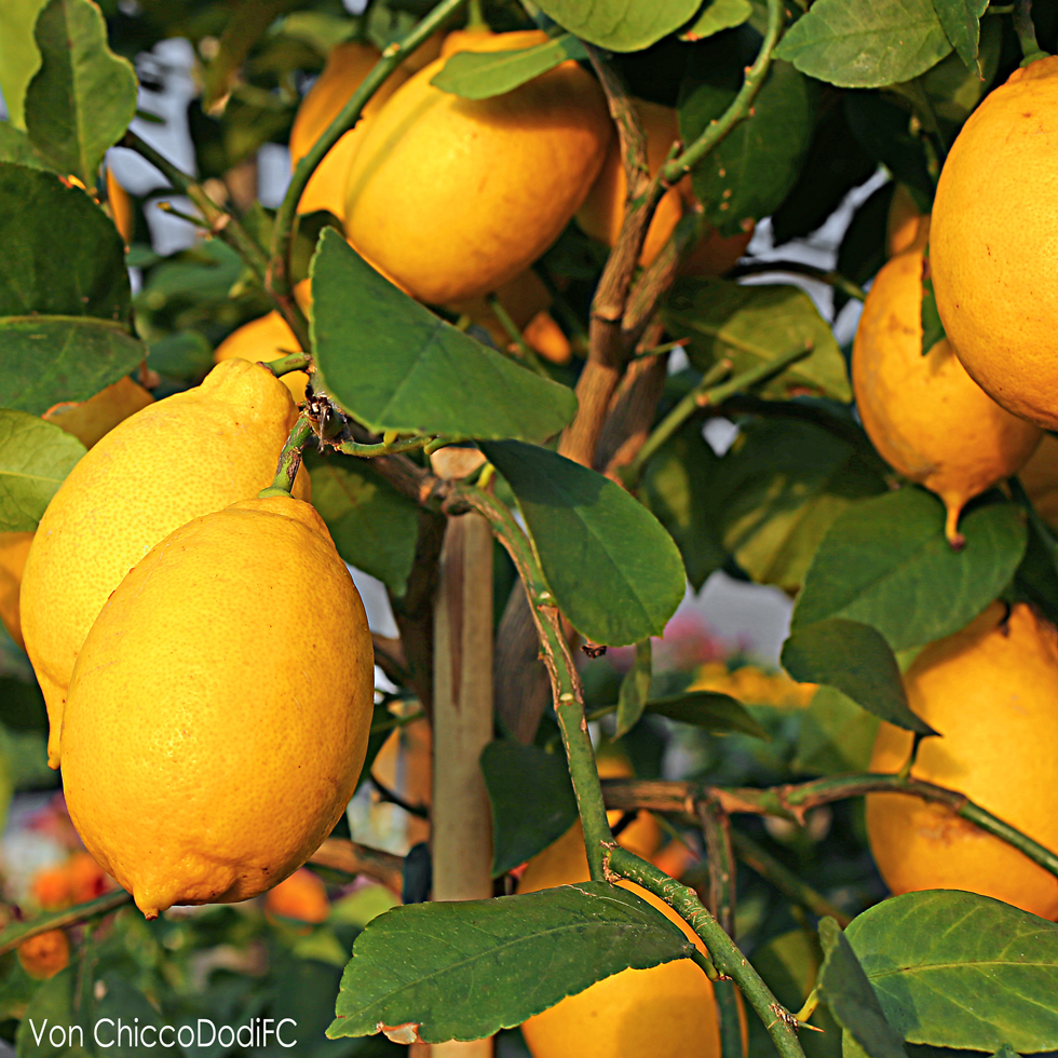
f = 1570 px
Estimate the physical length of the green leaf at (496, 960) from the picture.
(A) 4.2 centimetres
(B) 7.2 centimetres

(B) 7.2 centimetres

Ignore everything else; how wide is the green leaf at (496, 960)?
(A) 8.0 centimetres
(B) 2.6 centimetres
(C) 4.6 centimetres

(B) 2.6 centimetres

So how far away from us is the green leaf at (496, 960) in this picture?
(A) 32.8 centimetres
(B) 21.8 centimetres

(A) 32.8 centimetres

